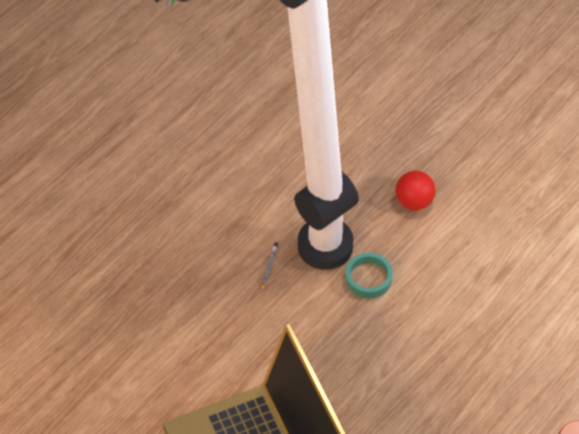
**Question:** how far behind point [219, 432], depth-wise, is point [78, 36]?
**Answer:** 0.60m.

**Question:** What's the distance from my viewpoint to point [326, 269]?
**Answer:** 3.19m.

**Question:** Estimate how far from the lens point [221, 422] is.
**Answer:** 2.98m.

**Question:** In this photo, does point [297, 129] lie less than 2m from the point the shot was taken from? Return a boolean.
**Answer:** False

